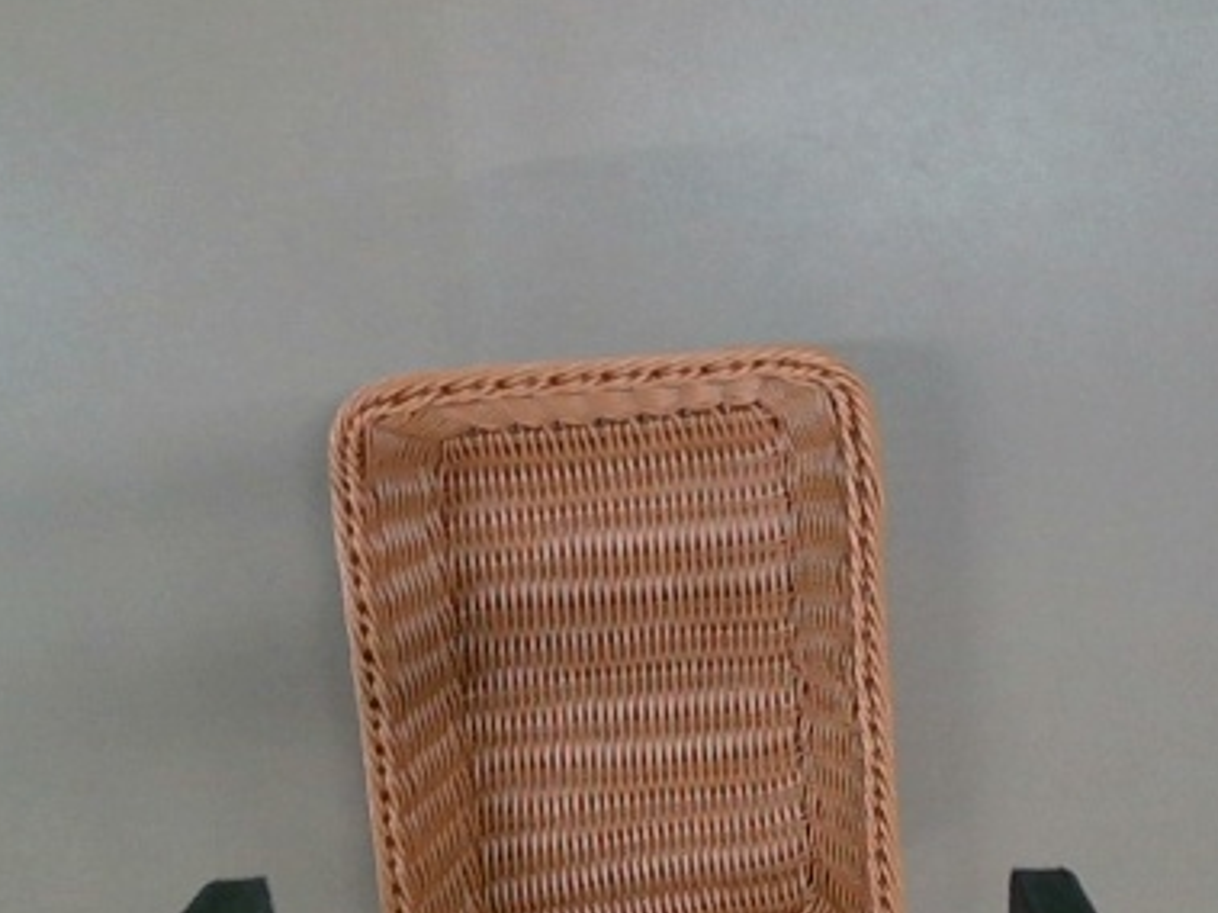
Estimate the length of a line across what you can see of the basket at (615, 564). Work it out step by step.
Real size ≈ 24.1 cm
Edges: (366, 730), (888, 692)
Size in pixels = √((888 - 366)² + (730 - 692)²) = 523 px
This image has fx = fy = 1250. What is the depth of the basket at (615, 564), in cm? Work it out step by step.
Depth = focal length · real size / size in pixels = 1250 · 24.1 / 523 = 57.6 cm
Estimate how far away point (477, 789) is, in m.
0.639
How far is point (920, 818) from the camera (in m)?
0.640
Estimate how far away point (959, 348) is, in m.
0.604
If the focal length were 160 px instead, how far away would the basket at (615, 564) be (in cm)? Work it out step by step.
Depth = focal length · real size / size in pixels = 160 · 24.1 / 523 = 7.4 cm
